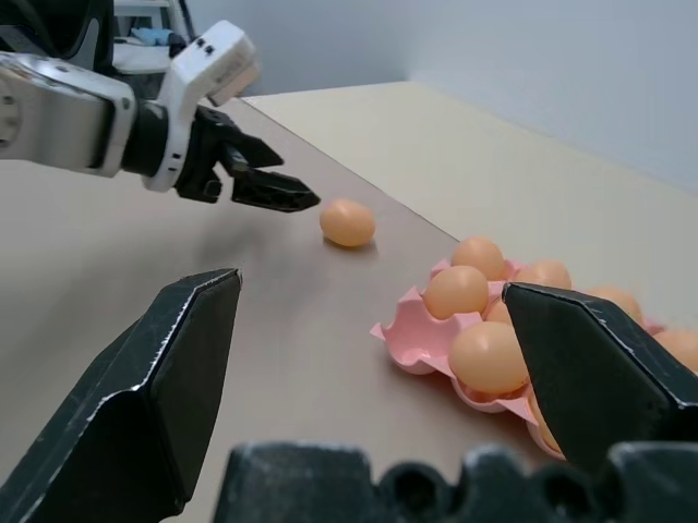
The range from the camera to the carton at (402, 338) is 11.0 in.
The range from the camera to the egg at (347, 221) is 14.3 in.
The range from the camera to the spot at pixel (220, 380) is 3.4 in.
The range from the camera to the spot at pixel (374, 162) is 21.7 in.
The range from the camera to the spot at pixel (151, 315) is 2.7 in.
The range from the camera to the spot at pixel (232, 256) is 14.3 in.
